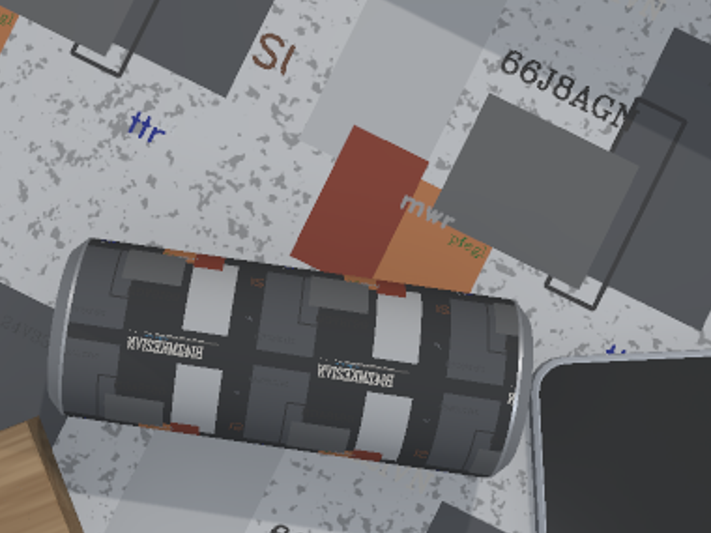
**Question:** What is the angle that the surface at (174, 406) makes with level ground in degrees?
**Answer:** Around 43 deg.

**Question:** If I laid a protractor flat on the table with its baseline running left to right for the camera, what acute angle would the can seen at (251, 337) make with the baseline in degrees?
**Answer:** Around 8 deg.

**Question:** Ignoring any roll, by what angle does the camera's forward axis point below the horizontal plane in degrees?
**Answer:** Around 85 deg.

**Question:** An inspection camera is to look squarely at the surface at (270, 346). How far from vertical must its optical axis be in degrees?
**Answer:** Around 6 deg.

